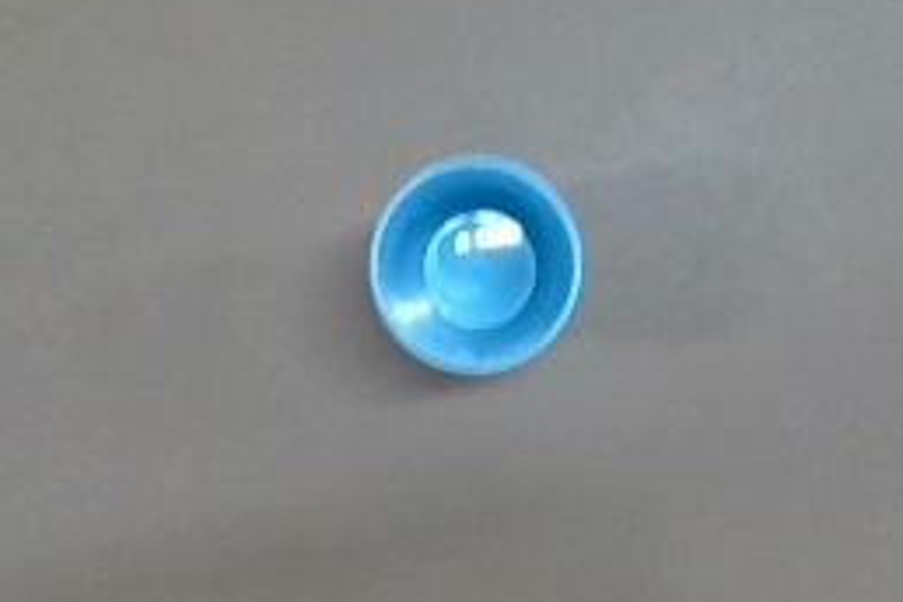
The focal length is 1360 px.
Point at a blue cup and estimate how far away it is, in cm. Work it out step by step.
Position in the image: (474, 253)
Edge pixels: (476, 155), (476, 372)
Span in the image = 372 - 155 = 217 px
True span ~ 9.2 cm
Depth = focal length * true span / span in the image = 1360 * 9.2 / 217 = 57.7 cm
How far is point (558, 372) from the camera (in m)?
0.637
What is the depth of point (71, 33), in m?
0.617
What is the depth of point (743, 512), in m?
0.645
